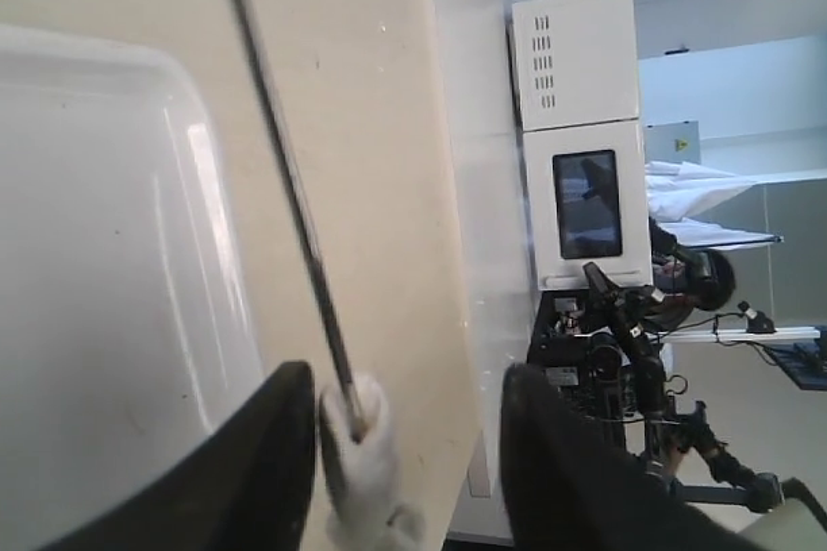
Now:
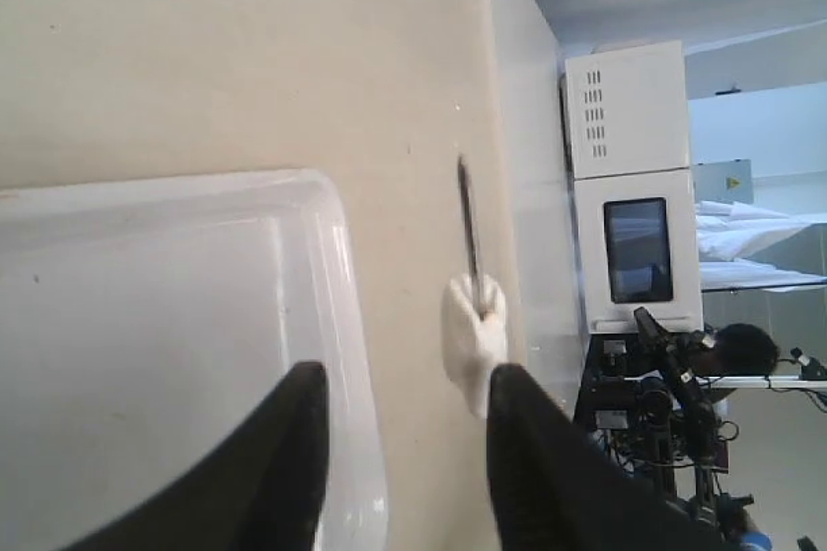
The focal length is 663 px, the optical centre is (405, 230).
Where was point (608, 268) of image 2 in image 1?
[558, 223]
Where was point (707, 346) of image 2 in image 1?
[657, 300]
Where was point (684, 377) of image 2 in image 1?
[633, 332]
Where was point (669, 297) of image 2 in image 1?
[618, 252]
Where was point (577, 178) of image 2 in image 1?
[526, 131]
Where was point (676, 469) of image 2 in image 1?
[626, 424]
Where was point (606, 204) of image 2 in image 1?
[555, 157]
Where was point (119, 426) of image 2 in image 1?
out of view
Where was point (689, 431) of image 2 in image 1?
[639, 386]
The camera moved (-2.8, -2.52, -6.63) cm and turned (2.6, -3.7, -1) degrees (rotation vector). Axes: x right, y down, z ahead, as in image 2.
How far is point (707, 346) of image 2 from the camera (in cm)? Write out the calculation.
In image 1: (657, 300)
Lens distortion: small
Without the rotation = (657, 300) rotated by (-2.6, 3.7, 1) degrees = (707, 338)
Disparity in y = 338 − 346 = -8 px, too small to triangulate
Depth ≈ 132.8 cm
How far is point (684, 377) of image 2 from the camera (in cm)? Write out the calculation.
In image 1: (633, 332)
Lens distortion: small
Without the rotation = (633, 332) rotated by (-2.6, 3.7, 1) degrees = (682, 370)
Disparity in y = 370 − 377 = -7 px, too small to triangulate
Depth ≈ 131.4 cm
